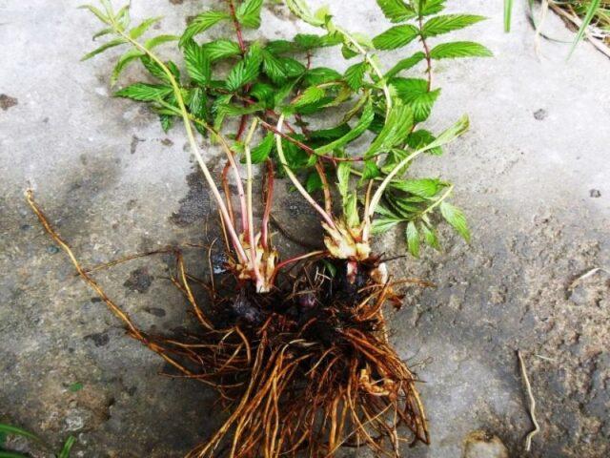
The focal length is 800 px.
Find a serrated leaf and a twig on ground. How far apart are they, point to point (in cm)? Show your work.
Serrated leaf: pixel (459, 51), depth ~ 60.0 cm
Twig on ground: pixel (531, 404), depth ~ 60.8 cm
Difference across the image ~ 27.2 cm
Depth difference = 60.8 - 60.0 = 0.8 cm
Distance = sqrt(difference across the image**2 + depth difference**2) = sqrt(27.2**2 + 0.8**2) = 27.2 cm
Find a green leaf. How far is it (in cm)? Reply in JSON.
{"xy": [449, 23], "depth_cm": 59.0}
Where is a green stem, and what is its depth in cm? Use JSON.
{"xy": [191, 140], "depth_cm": 59.7}
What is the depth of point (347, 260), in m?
0.605
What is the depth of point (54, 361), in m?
0.605
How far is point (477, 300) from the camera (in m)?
0.638
